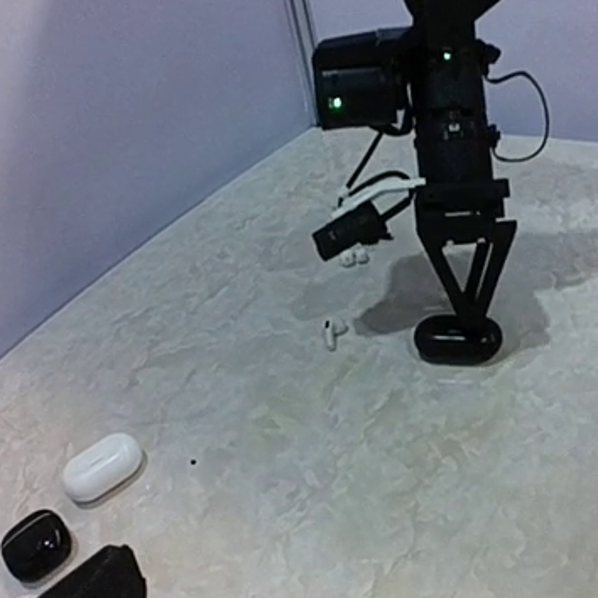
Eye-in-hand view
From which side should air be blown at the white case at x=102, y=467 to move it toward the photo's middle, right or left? left
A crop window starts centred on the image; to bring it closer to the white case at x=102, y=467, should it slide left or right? left
